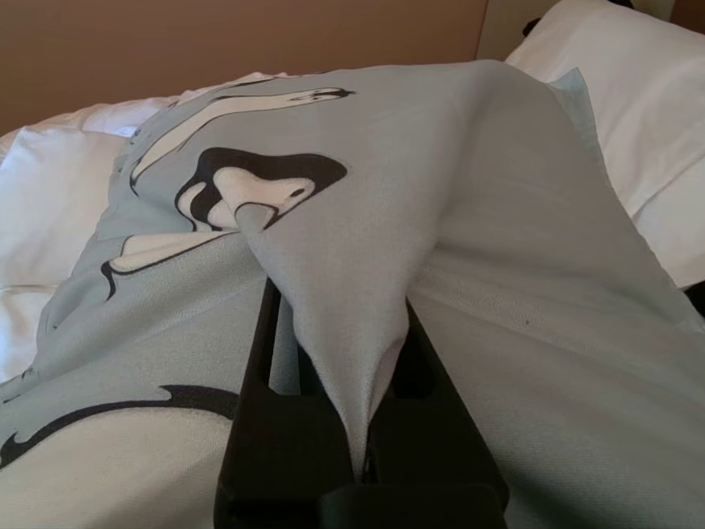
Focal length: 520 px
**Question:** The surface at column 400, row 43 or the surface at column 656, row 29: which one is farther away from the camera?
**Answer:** surface at column 400, row 43

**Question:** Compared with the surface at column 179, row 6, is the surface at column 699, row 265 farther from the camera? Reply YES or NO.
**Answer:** NO.

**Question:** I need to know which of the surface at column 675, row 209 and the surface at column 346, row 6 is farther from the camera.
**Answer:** surface at column 346, row 6

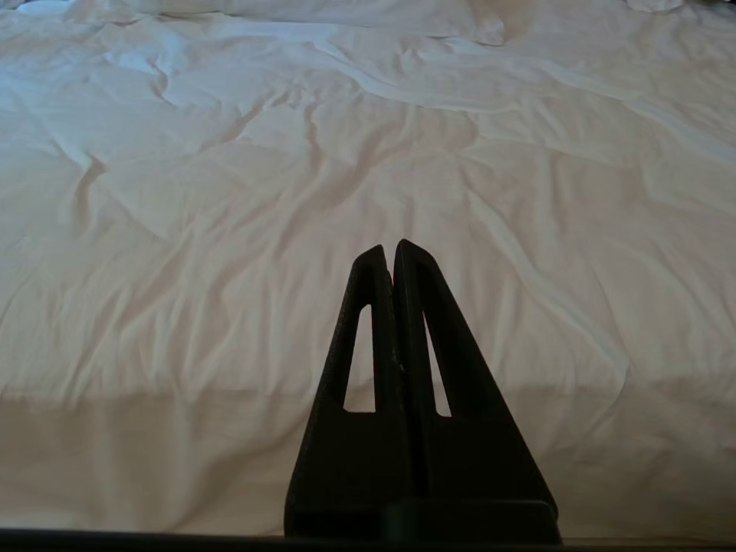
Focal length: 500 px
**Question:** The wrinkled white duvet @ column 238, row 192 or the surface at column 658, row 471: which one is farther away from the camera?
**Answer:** wrinkled white duvet @ column 238, row 192

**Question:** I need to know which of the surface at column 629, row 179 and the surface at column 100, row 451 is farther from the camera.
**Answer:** surface at column 629, row 179

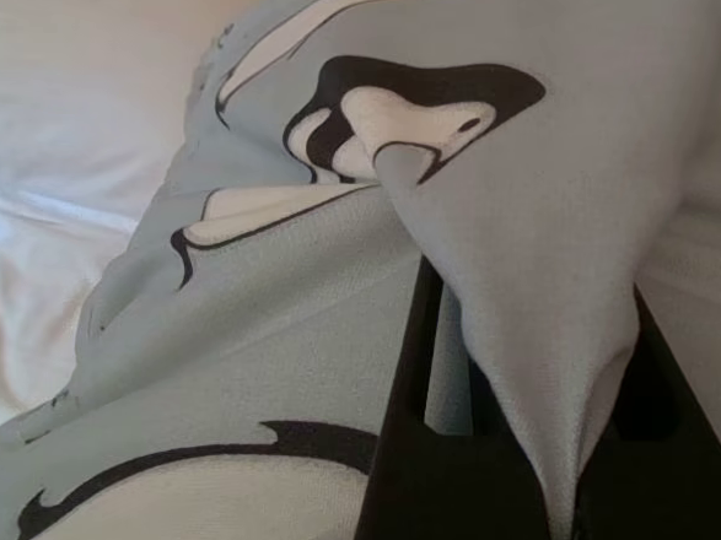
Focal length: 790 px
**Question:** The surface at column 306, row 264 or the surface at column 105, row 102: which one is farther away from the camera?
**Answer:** surface at column 105, row 102

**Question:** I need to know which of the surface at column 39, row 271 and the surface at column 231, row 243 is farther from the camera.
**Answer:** surface at column 39, row 271

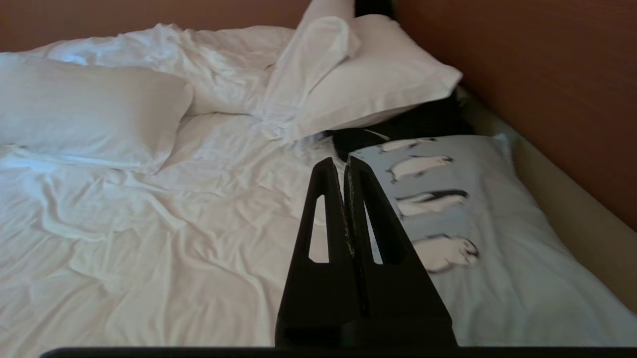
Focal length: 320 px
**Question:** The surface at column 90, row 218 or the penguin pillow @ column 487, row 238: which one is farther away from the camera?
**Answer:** surface at column 90, row 218

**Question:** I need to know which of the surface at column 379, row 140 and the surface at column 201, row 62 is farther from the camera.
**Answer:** surface at column 201, row 62

